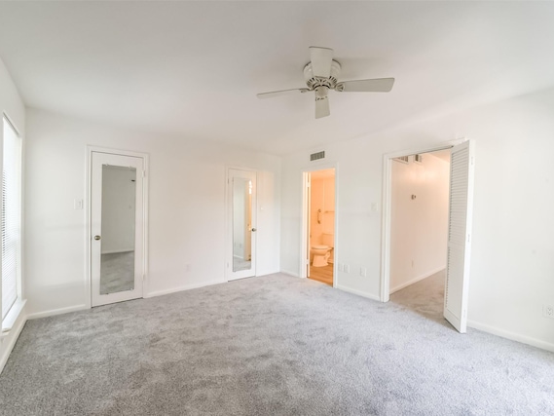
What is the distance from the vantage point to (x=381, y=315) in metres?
3.11

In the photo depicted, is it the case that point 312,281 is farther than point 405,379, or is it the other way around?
point 312,281

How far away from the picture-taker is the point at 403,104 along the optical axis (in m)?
2.68

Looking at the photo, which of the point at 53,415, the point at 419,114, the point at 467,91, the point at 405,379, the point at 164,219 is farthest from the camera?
the point at 164,219

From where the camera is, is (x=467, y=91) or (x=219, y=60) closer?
(x=219, y=60)

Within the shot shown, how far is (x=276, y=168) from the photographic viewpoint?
5.18 metres

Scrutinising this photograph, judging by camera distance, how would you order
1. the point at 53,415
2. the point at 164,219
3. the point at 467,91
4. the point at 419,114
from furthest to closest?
the point at 164,219, the point at 419,114, the point at 467,91, the point at 53,415

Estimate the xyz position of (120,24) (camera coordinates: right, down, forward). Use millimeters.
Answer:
(-982, -1143, 1501)

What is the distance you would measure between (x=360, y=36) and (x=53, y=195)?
3.64m

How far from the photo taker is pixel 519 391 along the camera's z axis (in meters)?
1.85

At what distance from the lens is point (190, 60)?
1866 mm

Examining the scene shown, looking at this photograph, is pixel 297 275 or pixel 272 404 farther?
pixel 297 275

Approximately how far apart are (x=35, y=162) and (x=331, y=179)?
552cm

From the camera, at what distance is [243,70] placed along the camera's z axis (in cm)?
199

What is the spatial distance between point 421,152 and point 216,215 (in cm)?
322

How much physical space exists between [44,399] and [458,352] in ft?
10.9

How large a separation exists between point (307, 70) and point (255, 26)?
0.52 metres

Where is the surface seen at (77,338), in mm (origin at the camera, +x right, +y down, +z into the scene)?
(-1999, 1304, 2384)

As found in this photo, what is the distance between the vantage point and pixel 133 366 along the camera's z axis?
198 cm

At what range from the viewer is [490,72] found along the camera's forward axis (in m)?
2.10

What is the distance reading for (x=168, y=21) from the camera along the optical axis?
4.87 feet

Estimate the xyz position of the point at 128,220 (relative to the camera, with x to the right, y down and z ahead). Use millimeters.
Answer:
(-2143, 183, 3449)

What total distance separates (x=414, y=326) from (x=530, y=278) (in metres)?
1.19
